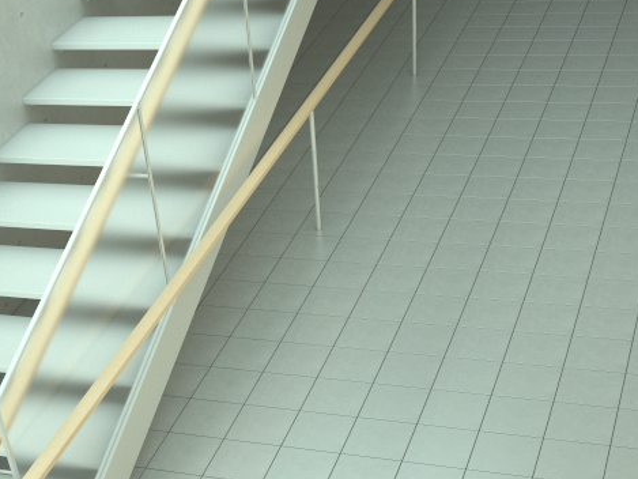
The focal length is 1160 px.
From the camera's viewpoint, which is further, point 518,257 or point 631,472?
point 518,257

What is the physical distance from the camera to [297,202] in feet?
28.0

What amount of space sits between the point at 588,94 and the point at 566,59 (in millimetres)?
759

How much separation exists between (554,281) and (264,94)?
204 cm

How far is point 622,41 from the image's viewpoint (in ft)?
34.8

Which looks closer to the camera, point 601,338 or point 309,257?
point 601,338

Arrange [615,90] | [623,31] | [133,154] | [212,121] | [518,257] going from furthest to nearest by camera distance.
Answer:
[623,31] → [615,90] → [518,257] → [212,121] → [133,154]

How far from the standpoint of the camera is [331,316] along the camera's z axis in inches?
281

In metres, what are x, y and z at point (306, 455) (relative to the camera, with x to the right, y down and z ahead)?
(-0.05, 1.09, 5.94)

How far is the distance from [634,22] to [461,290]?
15.0 feet

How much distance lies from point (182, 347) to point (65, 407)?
1938 millimetres

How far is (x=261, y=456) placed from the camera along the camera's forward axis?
5.95 m

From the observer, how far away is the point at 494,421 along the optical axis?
6081 mm

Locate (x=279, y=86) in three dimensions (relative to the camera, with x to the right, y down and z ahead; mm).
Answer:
(-251, -876, 7480)

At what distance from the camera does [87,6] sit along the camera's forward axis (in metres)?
8.38

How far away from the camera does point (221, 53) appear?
660cm

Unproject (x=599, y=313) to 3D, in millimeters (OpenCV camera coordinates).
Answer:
(1596, 441, 6922)

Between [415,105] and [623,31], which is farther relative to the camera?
[623,31]

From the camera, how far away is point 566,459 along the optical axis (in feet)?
18.9

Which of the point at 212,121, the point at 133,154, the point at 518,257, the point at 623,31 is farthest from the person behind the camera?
the point at 623,31

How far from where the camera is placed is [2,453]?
5628 mm

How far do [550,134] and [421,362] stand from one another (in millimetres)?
3070

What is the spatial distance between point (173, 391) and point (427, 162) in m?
3.13
